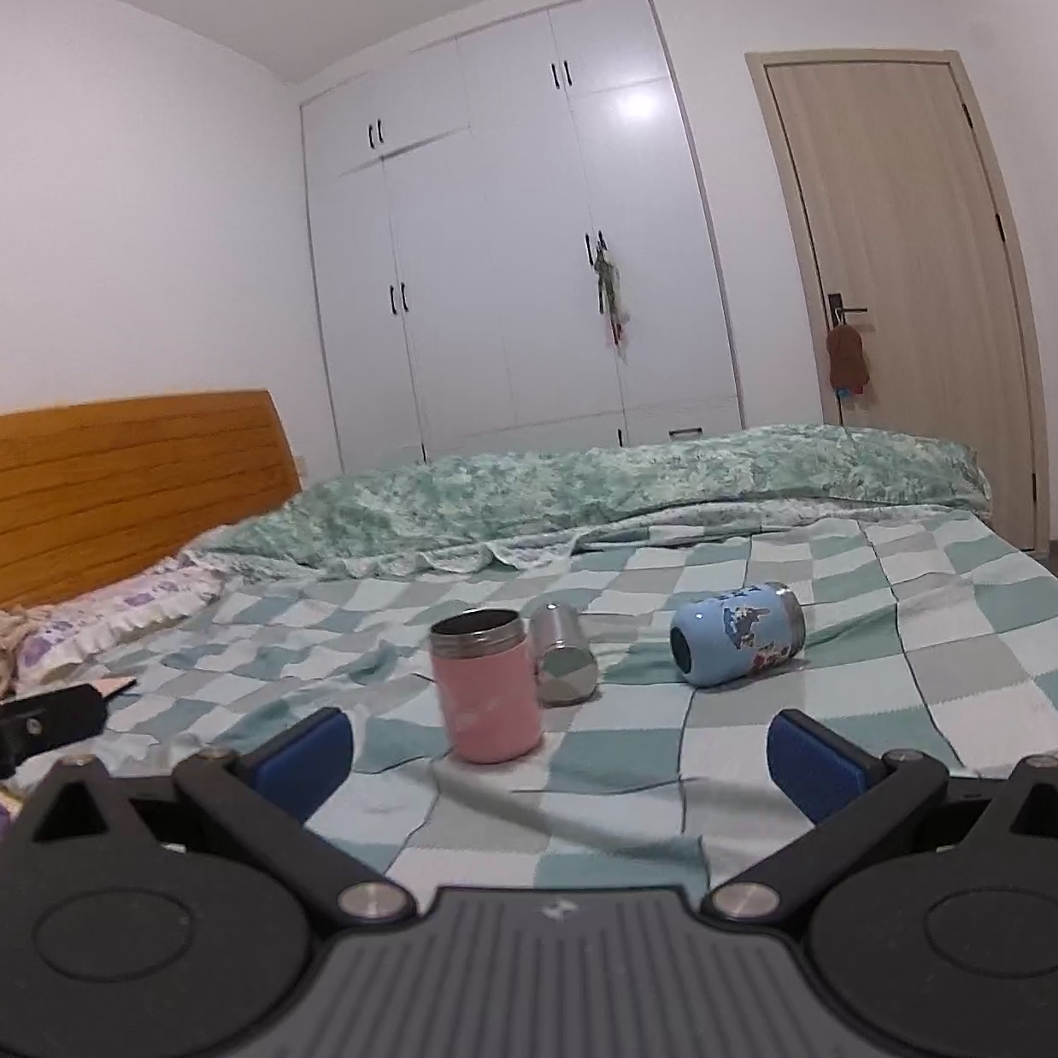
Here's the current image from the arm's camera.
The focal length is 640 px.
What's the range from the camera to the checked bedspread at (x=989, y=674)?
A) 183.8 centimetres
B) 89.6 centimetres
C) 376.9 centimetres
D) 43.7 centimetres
D
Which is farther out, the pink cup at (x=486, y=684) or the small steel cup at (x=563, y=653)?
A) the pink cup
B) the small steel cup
B
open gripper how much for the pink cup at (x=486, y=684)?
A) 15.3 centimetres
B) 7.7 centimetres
B
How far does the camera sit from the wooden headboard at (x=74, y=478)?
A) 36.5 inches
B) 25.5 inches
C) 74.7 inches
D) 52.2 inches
D
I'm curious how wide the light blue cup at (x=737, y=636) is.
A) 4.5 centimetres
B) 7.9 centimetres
B
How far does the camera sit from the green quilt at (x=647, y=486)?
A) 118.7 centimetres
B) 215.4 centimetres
A
